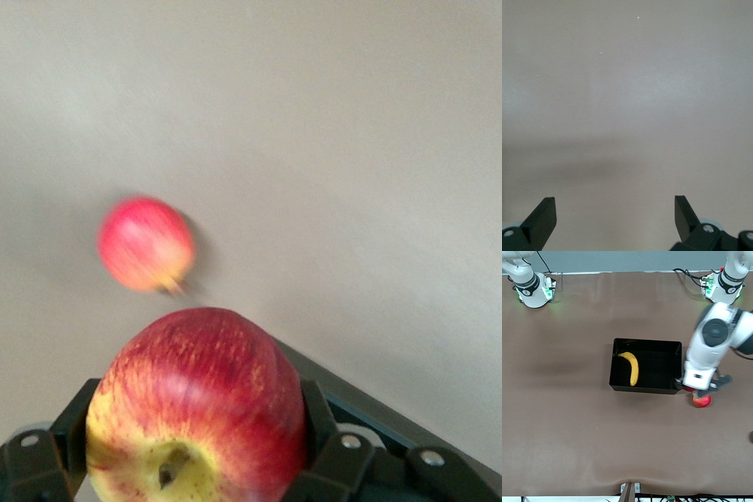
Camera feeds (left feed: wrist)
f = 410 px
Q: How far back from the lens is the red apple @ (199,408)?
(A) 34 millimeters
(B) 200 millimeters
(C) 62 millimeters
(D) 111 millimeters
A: D
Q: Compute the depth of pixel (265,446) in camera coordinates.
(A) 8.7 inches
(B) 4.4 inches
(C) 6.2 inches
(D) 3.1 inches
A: B
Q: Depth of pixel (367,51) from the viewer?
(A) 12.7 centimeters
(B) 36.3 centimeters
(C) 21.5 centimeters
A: B
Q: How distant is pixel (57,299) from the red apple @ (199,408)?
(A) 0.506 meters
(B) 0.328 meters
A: B
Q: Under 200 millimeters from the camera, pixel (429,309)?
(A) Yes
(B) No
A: B
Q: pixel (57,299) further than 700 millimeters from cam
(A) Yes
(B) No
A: B
